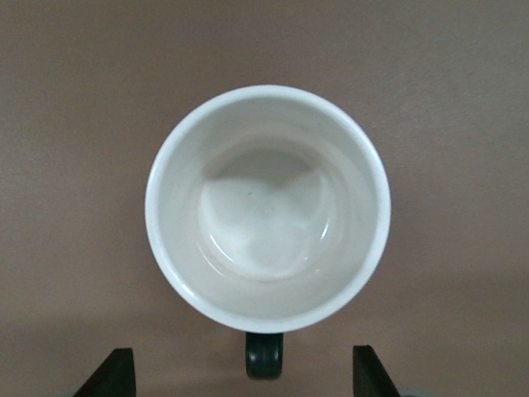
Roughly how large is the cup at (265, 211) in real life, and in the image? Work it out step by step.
Actual size ≈ 11.3 cm
Opposite edges: (181, 297), (355, 122)
Size in the image = sqrt((355 - 181)^2 + (297 - 122)^2) = 247 px
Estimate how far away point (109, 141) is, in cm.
23.3
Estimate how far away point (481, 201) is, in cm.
22.5
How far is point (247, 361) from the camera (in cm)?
20.0
